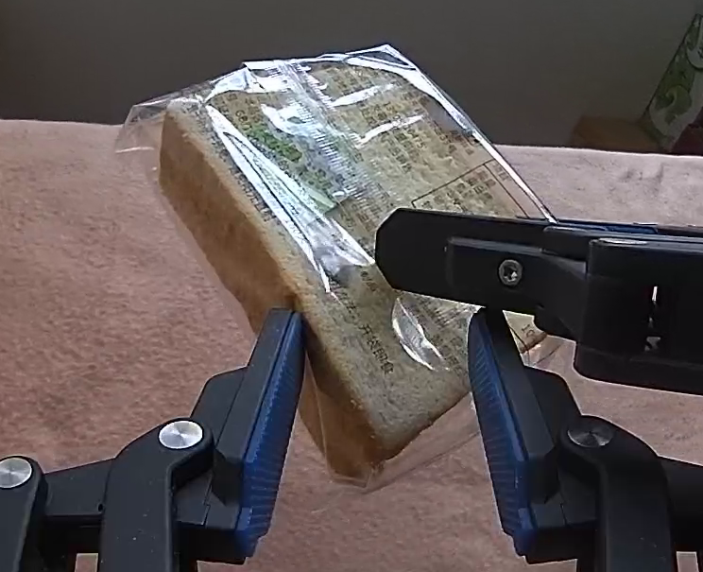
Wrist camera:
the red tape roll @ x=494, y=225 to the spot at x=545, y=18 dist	Not visible
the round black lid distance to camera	Not in the image
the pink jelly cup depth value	Can't see any pink jelly cup
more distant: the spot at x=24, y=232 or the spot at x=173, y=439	The spot at x=24, y=232
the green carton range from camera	819mm
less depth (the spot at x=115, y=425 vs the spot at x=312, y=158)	The spot at x=312, y=158
